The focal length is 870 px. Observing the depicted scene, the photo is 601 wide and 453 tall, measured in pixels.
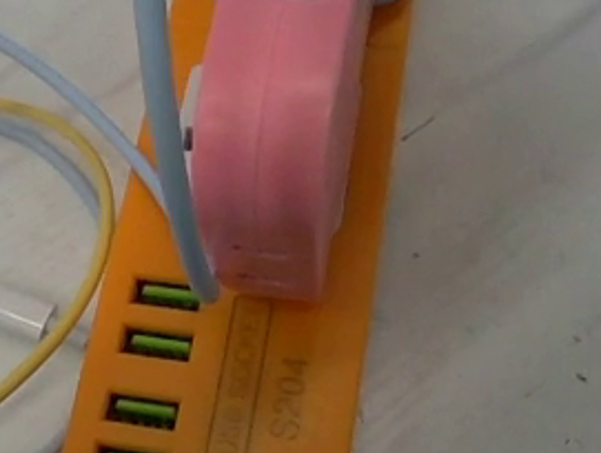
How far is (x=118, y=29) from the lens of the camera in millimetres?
220

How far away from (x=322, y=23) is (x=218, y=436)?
0.228 ft

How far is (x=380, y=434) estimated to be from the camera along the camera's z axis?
0.561ft

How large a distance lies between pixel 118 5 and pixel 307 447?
0.431 feet

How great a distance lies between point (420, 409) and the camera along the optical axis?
0.567 feet

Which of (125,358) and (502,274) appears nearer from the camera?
(125,358)

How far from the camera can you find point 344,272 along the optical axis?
15.5 centimetres

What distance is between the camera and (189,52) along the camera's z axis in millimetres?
177

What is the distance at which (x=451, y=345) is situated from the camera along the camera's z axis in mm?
179

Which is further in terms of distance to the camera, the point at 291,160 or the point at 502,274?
the point at 502,274

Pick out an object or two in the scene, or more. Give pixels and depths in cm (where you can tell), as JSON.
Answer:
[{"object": "loose white connector", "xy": [5, 305], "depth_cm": 18.4}, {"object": "pink plug", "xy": [291, 58], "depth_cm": 10.8}, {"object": "light-blue cable", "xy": [165, 85]}]

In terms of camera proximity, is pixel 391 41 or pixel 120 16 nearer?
pixel 391 41

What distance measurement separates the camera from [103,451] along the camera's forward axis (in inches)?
5.69

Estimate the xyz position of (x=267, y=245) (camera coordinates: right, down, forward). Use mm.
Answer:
(-5, 3, 119)

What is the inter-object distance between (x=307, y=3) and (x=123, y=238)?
6.6 centimetres

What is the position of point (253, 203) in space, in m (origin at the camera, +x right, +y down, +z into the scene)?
(-0.006, -0.003, 0.112)

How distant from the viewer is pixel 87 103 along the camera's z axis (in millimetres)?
190

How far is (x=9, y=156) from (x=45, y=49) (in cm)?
3.0
